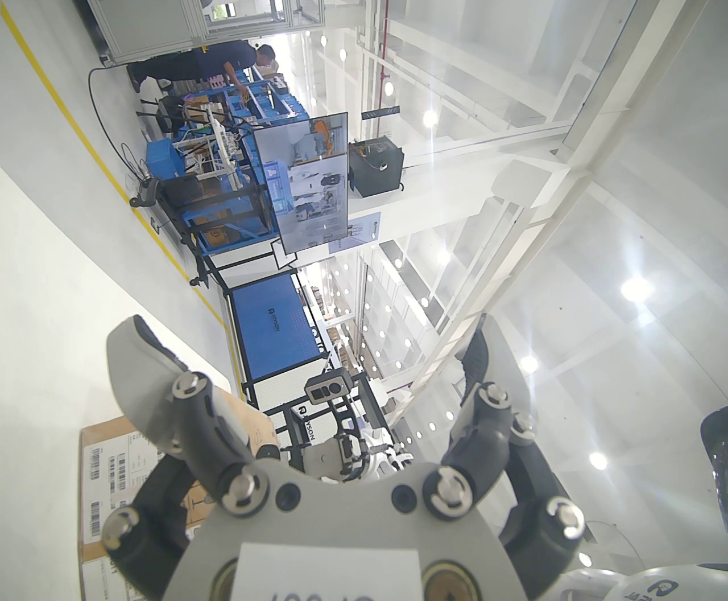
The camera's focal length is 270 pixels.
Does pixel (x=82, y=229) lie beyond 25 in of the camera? Yes
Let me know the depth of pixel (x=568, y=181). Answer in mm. 3807 mm
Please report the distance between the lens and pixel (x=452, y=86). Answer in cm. 412.4 cm
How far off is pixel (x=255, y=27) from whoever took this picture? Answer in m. 2.464 m
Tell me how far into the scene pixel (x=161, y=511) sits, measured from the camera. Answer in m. 0.069 m
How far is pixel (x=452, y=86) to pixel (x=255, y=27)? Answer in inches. 123.6 in
